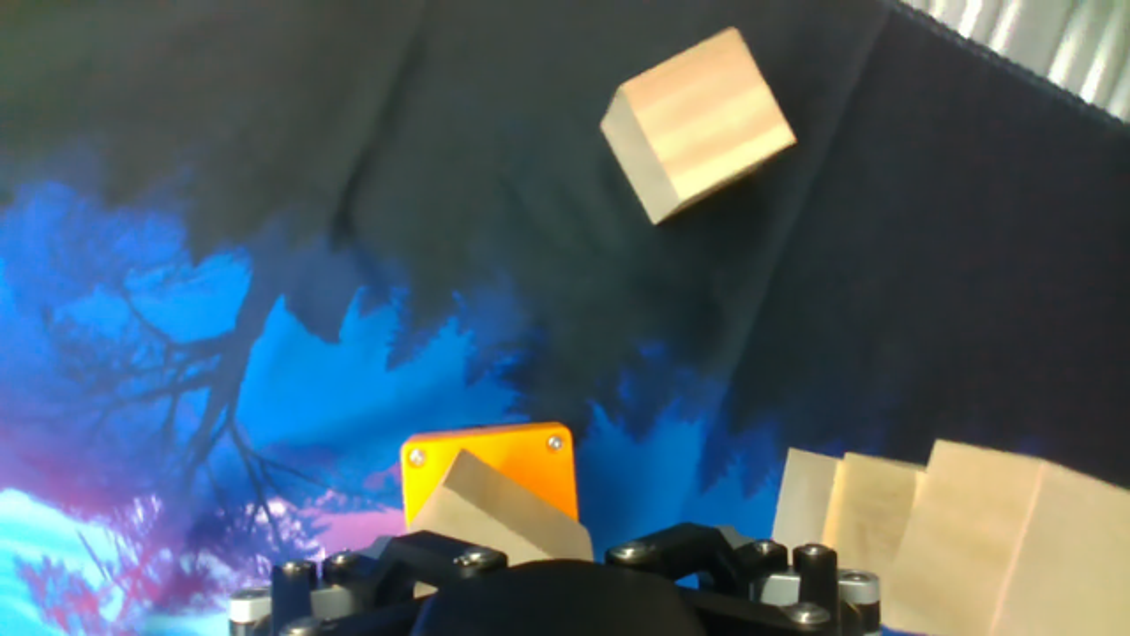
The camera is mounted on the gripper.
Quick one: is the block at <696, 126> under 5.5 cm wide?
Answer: nope
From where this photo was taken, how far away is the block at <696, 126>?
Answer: around 36.0 cm
